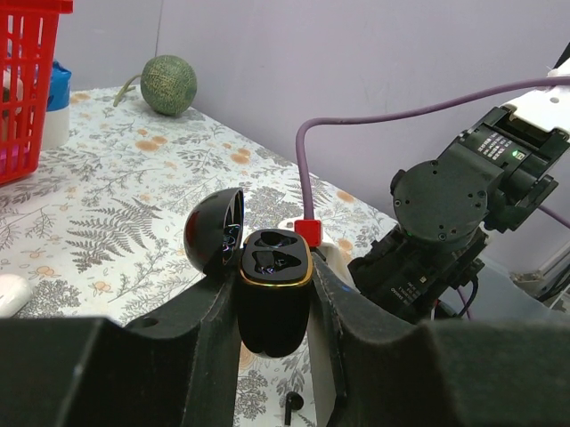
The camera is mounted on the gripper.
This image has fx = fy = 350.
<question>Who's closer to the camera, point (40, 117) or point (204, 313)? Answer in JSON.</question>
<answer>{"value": "point (204, 313)"}</answer>
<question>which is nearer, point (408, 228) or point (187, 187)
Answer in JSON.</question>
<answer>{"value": "point (408, 228)"}</answer>
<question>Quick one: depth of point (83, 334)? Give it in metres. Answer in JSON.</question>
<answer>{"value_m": 0.03}</answer>
